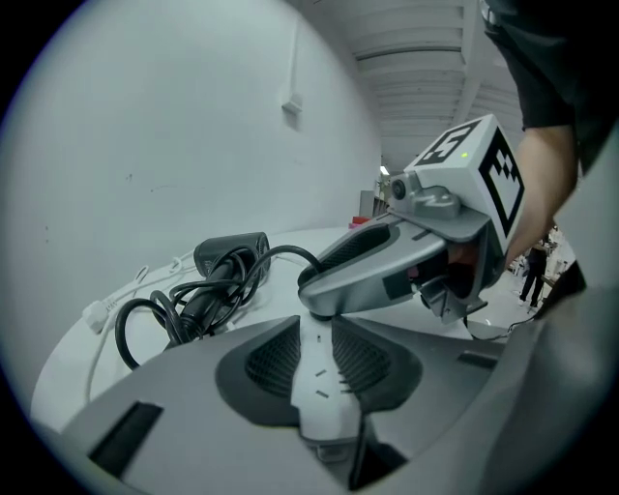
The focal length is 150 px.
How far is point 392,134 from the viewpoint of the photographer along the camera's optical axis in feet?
7.68

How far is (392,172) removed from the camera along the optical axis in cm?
431.9

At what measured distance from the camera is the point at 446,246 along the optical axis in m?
0.06

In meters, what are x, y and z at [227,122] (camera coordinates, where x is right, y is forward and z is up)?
(-0.255, 0.327, 0.383)

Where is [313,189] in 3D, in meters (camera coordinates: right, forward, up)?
(0.014, 0.742, 0.305)

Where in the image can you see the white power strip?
[319, 387]

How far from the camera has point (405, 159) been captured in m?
3.37

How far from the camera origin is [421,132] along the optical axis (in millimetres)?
2017

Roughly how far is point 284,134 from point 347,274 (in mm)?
649

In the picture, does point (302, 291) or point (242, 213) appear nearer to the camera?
point (302, 291)

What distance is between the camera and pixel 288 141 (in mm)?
535

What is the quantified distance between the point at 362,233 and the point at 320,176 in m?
0.74

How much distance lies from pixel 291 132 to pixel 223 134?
1.012 ft

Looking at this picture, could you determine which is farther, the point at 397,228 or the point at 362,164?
the point at 362,164

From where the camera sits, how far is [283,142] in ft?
1.70

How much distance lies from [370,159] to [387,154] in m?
2.80

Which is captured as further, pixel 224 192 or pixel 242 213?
pixel 242 213

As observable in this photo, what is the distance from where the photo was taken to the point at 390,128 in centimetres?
218.5
